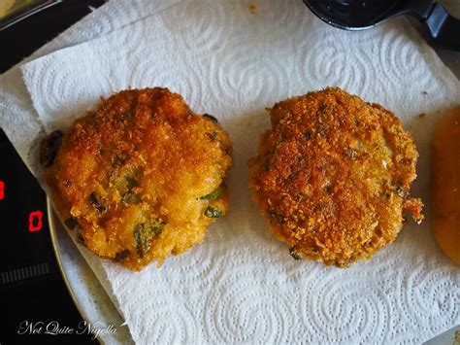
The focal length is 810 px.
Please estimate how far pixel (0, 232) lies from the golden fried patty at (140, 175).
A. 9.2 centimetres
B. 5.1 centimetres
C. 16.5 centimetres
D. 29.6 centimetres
A.
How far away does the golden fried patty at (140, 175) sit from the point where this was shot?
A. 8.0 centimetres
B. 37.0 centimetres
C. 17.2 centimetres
B.
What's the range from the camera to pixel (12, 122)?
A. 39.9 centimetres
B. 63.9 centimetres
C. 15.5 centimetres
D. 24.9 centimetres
A.
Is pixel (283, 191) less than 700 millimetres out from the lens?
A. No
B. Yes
B.
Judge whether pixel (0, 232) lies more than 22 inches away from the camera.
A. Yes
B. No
B.
